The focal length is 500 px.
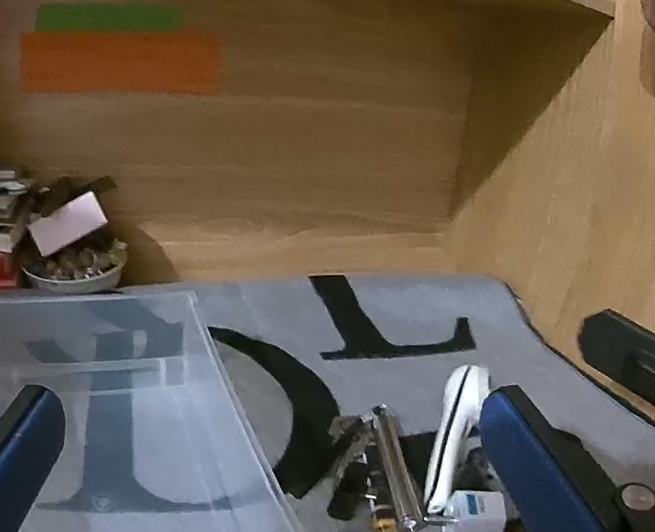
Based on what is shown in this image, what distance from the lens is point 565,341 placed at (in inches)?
18.59

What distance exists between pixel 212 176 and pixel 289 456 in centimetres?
32.2

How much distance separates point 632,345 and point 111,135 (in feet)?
1.595

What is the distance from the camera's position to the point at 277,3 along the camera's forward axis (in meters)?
0.472

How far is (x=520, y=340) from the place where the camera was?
497 millimetres

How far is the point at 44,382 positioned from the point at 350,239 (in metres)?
0.402

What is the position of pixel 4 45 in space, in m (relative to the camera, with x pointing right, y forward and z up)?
(-0.315, 0.383, 0.220)

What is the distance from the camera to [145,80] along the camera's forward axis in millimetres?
457

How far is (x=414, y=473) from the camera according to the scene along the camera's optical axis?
1.045ft

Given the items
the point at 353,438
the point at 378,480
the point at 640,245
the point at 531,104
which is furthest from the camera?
the point at 531,104

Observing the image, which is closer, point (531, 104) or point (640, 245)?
point (640, 245)

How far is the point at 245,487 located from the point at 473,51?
55.5 centimetres

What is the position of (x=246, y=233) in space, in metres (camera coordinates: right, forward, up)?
(-0.092, 0.567, 0.037)

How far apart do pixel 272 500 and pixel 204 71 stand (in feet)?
1.385

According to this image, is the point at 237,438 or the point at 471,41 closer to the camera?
the point at 237,438

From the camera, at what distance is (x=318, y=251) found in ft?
2.009

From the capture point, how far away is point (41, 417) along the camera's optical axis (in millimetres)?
90

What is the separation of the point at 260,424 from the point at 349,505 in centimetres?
9.5

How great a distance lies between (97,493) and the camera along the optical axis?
255mm

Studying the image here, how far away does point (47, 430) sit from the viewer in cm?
9.2

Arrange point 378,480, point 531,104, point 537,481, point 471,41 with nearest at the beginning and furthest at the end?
point 537,481, point 378,480, point 531,104, point 471,41

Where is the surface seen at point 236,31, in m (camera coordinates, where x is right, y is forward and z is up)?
(-0.090, 0.470, 0.243)

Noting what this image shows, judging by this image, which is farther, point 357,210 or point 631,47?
point 357,210
